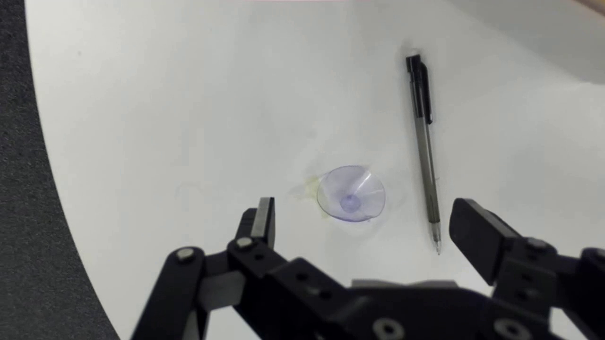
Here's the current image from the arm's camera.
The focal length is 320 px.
Input: point x=165, y=192 vs point x=290, y=284, which is further away
Tell me briefly.
Output: Point x=165, y=192 is the more distant one.
Input: point x=104, y=291 vs the slim dark pen at pixel x=425, y=161, which is further away
Tell me briefly.
Output: Point x=104, y=291 is the more distant one.
Input: point x=596, y=261 vs point x=108, y=54, which is further away
Tell me briefly.
Output: Point x=108, y=54 is the more distant one.
Input: the bench at pixel x=142, y=142 vs point x=305, y=39, which is further away
Tell me briefly.
Output: The bench at pixel x=142, y=142 is the more distant one.
